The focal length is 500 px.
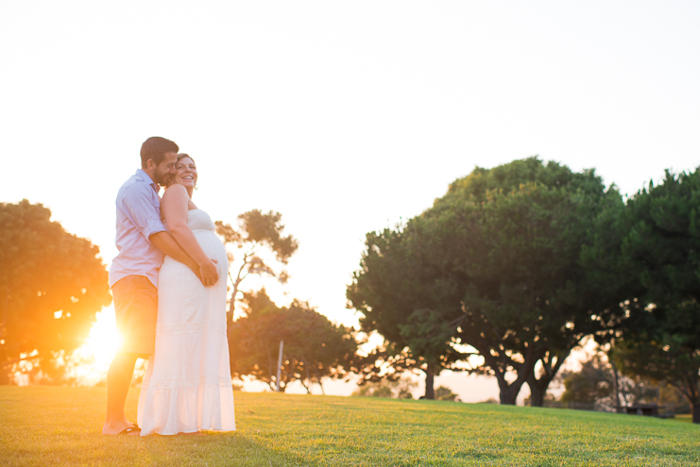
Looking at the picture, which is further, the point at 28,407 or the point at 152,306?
the point at 28,407

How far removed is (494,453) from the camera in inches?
116

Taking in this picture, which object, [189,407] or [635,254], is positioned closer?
[189,407]

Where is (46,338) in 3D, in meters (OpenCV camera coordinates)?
(-13.58, 4.70, 22.17)

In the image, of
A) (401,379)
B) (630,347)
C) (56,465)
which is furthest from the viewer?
(401,379)

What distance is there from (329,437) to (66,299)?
22.9 metres

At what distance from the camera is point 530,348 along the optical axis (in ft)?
74.1

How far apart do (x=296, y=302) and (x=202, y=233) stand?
90.8 ft

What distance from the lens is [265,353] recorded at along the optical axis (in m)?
35.7

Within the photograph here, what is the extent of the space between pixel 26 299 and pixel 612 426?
22.6 m

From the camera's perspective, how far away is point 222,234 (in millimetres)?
27297

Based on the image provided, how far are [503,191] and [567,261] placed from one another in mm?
7631

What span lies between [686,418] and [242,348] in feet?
106

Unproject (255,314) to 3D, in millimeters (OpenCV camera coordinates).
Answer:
(-6743, 5799, 35344)

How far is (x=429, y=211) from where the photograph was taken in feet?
92.2

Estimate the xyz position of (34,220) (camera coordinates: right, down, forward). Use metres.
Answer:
(-13.83, -0.58, 21.70)

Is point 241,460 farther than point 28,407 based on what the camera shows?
No

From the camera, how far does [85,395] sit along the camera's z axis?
22.2 feet

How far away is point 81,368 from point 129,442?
3294cm

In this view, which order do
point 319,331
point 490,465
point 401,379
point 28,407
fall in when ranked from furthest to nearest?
point 401,379 → point 319,331 → point 28,407 → point 490,465

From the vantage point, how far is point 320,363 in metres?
37.7

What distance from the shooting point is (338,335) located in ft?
119

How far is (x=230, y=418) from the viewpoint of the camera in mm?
3273
